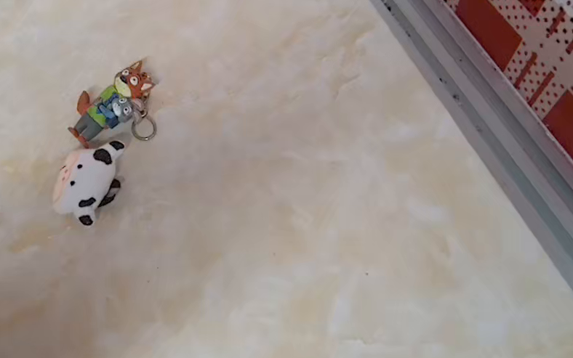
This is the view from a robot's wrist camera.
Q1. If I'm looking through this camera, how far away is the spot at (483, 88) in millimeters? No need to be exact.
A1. I'd estimate 448 mm.

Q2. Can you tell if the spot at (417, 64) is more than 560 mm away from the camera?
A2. No

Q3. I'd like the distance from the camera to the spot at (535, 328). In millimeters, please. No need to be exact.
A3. Around 345 mm.

